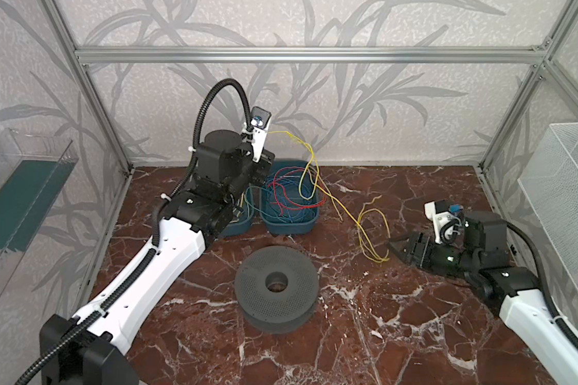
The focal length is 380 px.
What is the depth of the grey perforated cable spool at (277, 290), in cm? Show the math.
Edges: (236, 290), (318, 290)
Physical span ≈ 19.1 cm
Span in the image = 318 - 236 = 82 px
Distance from the camera = focal length · physical span / span in the image = 380 · 19.1 / 82 = 88.5 cm
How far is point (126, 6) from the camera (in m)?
0.89
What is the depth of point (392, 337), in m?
0.88
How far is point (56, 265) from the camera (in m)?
0.93
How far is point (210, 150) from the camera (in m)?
0.55
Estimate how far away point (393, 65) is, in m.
1.02
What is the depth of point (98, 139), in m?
1.12
